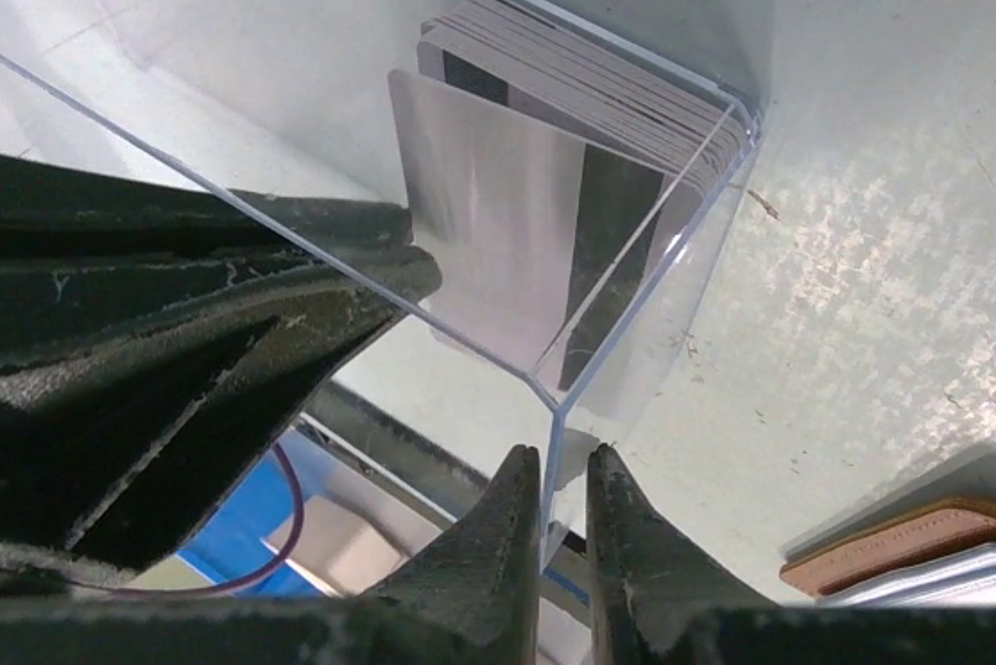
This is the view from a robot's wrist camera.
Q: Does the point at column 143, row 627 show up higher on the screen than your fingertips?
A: No.
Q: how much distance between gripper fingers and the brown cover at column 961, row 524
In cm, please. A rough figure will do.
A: Something like 9 cm.
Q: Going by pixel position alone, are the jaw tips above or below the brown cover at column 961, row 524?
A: In the 2D image, the jaw tips are above the brown cover at column 961, row 524.
